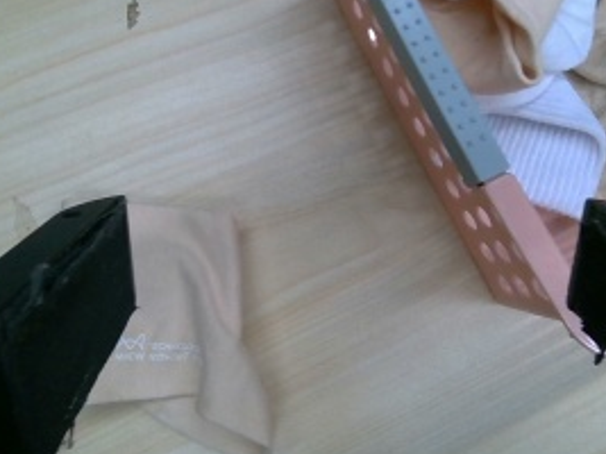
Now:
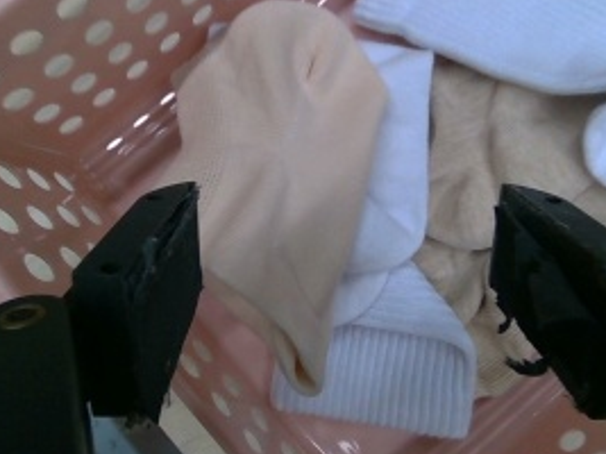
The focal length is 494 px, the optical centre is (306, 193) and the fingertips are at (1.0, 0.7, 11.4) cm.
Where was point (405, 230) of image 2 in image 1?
[575, 44]
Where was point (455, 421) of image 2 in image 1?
[581, 202]
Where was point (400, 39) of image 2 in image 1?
out of view
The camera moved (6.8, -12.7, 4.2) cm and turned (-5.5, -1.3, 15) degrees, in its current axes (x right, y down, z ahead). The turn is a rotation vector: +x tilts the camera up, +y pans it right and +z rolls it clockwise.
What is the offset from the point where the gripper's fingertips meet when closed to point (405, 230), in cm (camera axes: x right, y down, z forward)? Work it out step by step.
Same point in image 1: (575, 44)
Lens distortion: small
With the camera's turn undone = (575, 44) rotated by (5.5, 1.3, -15) degrees = (544, -82)
Shift in y = -82 − 230 = -312 px
Pixels from centre = -82 − 193 = -275 px
Depth = (focal length × move down − pixels from centre × move ahead) / shift = (494 × (-12.7) − (-275) × 4.2) / (-312) = (-6273.8 − (-1155)) / (-312) = -5118.8 / (-312) = 16.4 cm
Right of the camera = (x − centre x) × depth / focal length = (405 − 306) × 16.4 / 494 = 3.3 cm
Down from the camera = (y − centre y) × depth / focal length = (230 − 193) × 16.4 / 494 = 1.2 cm
From the fingertips = (right, down, depth) − fingertips = (3.3, 1.2, 16.4) − (1.0, 0.7, 11.4) = (2.3, 0.5, 5.0) cm
Between the fingers? no
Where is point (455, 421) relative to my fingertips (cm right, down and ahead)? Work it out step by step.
Same point in image 1: (581, 202)
Lens distortion: small
With the camera's turn undone = (581, 202) rotated by (5.5, 1.3, -15) degrees = (585, 80)
Shift in y = 80 − 421 = -341 px
Pixels from centre = 80 − 193 = -113 px
Depth = (focal length × move down − pixels from centre × move ahead) / shift = (494 × (-12.7) − (-113) × 4.2) / (-341) = (-6273.8 − (-474.6)) / (-341) = -5799.2 / (-341) = 17.0 cm
Right of the camera = (x − centre x) × depth / focal length = (455 − 306) × 17.0 / 494 = 5.1 cm
Down from the camera = (y − centre y) × depth / focal length = (421 − 193) × 17.0 / 494 = 7.8 cm
From the fingertips = (right, down, depth) − fingertips = (5.1, 7.8, 17.0) − (1.0, 0.7, 11.4) = (4.1, 7.1, 5.6) cm
Between the fingers? no
